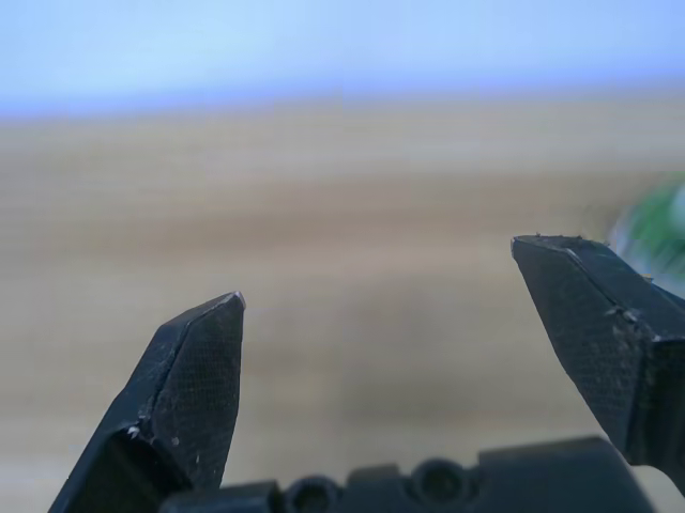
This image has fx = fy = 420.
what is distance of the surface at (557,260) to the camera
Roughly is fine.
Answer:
The depth is 8 cm.
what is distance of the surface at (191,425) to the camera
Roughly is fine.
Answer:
The depth is 7 cm.
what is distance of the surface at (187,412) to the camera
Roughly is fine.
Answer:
The depth is 7 cm.
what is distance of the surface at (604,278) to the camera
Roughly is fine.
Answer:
The depth is 7 cm.
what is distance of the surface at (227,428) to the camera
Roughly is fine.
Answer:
The depth is 8 cm.
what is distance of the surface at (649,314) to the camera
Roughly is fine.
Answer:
The depth is 6 cm.
